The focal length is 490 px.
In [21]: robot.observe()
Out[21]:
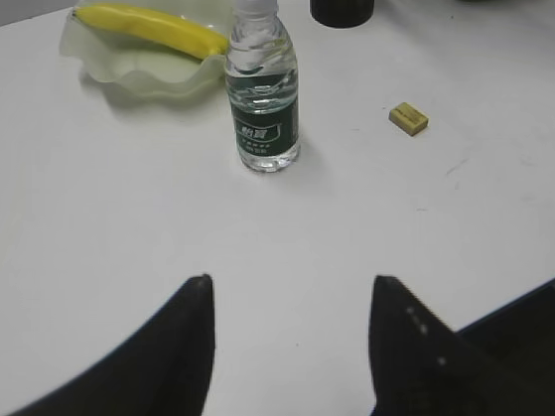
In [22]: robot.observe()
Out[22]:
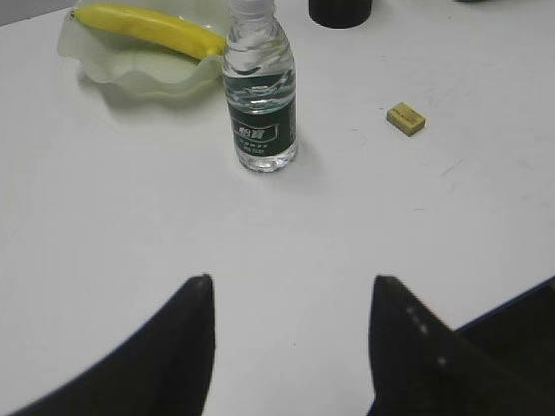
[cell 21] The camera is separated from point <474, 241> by 398 mm.
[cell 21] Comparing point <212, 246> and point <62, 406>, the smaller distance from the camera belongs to point <62, 406>.
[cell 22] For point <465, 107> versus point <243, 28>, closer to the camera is point <243, 28>.
